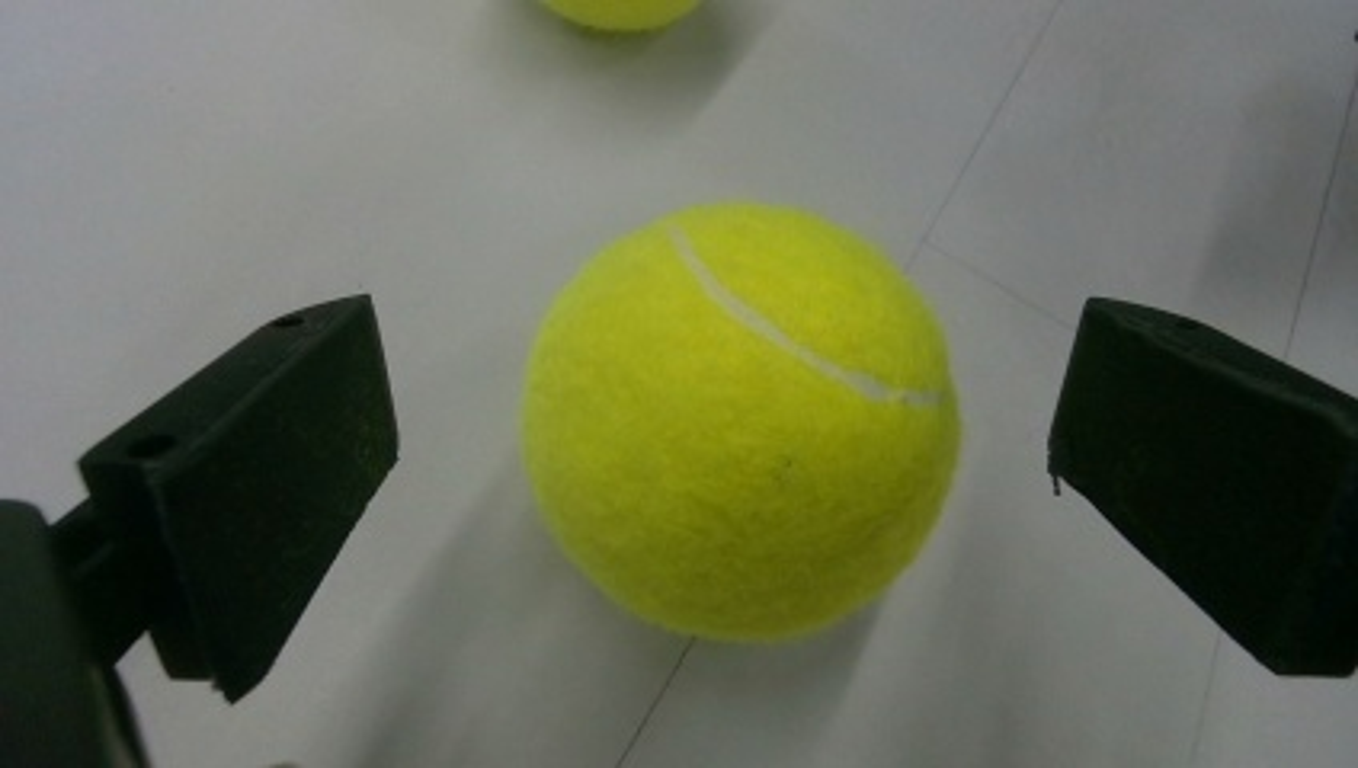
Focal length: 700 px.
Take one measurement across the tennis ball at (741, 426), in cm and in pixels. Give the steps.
Real size ≈ 5.7 cm
Endpoints: (741, 206), (741, 638)
Apparent size = 638 - 206 = 432 px
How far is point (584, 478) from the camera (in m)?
0.085
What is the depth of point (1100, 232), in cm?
18.4
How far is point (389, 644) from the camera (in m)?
0.120
